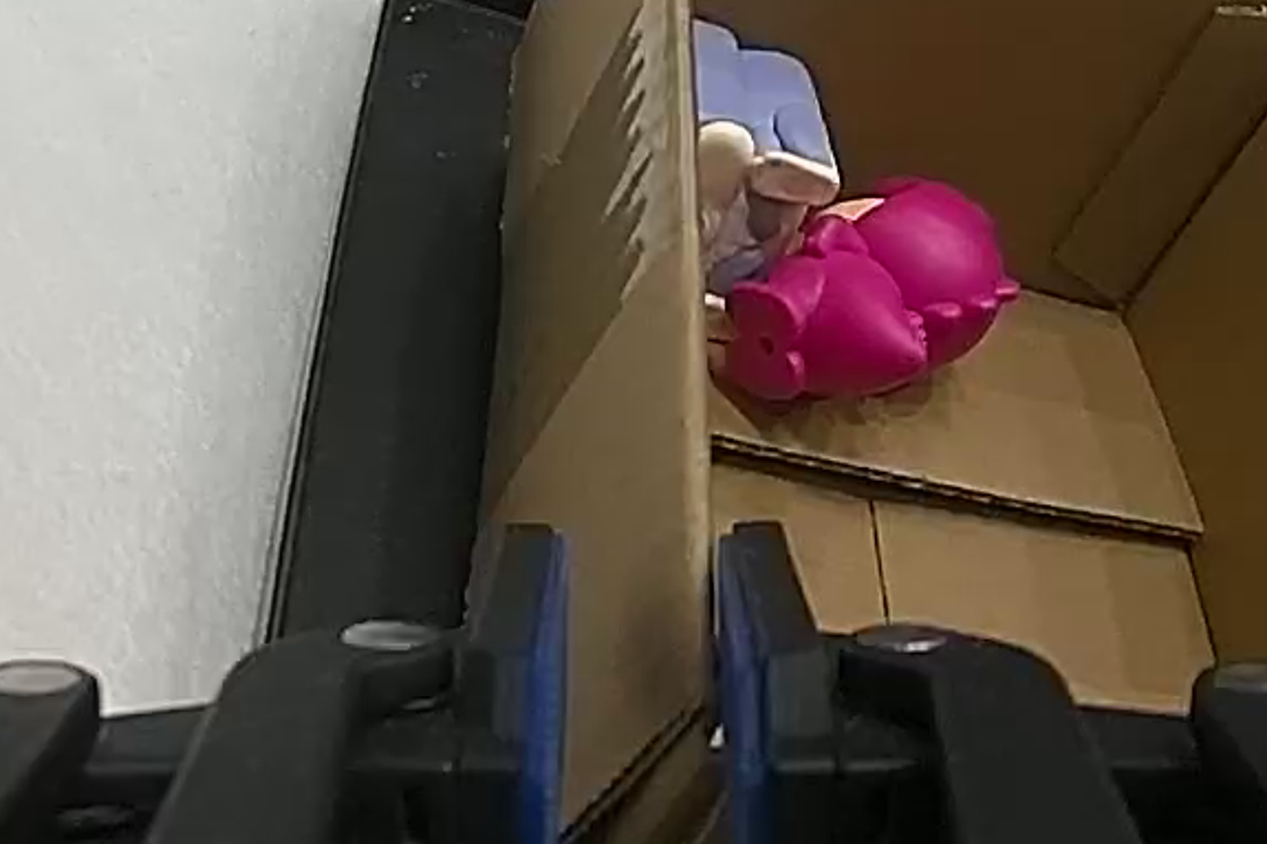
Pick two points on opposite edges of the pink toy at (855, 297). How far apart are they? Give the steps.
Actual size ~ 3.3 cm
Endpoints: (822, 216), (892, 388)
Apparent size = sqrt((892 - 822)**2 + (388 - 216)**2) = 186 px
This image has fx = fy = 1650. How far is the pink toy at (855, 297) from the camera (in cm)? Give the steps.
Depth = focal length * actual size / apparent size = 1650 * 3.3 / 186 = 29.3 cm
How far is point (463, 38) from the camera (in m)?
0.363
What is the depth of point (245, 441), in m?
0.273
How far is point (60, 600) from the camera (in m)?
0.236
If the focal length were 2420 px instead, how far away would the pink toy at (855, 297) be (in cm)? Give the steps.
Depth = focal length * actual size / apparent size = 2420 * 3.3 / 186 = 42.9 cm
